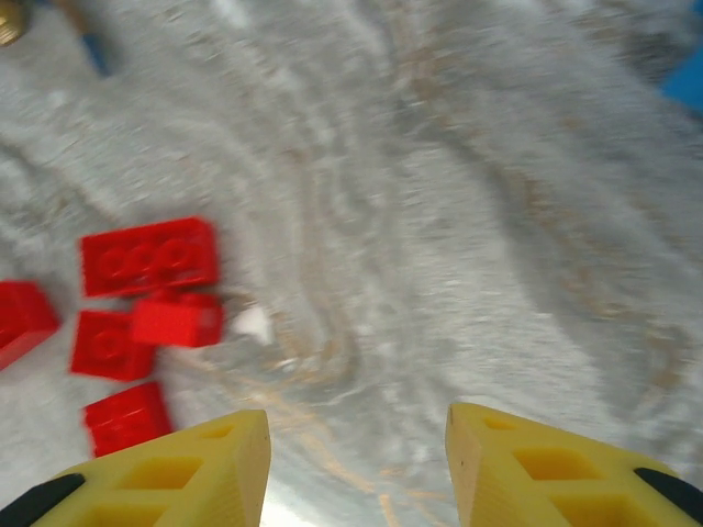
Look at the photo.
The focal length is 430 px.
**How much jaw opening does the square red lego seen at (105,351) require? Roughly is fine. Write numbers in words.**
Four centimetres.

